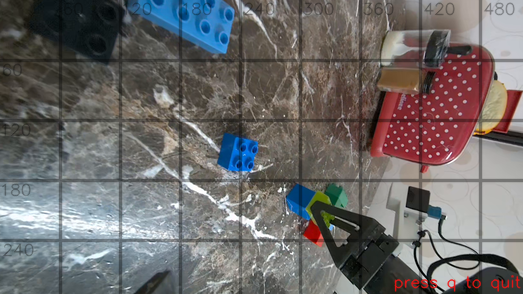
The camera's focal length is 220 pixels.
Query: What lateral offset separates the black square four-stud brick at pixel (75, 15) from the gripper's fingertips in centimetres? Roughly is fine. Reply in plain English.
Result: 10 cm left to line up with the black square four-stud brick at pixel (75, 15).
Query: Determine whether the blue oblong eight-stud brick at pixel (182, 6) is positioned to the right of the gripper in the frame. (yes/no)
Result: No.
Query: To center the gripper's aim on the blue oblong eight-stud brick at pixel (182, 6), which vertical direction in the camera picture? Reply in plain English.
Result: Up, in the camera frame.
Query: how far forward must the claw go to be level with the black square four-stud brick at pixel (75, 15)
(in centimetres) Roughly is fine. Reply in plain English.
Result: The black square four-stud brick at pixel (75, 15): 6 cm.
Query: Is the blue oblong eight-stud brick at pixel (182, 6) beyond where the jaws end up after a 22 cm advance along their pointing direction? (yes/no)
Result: No.
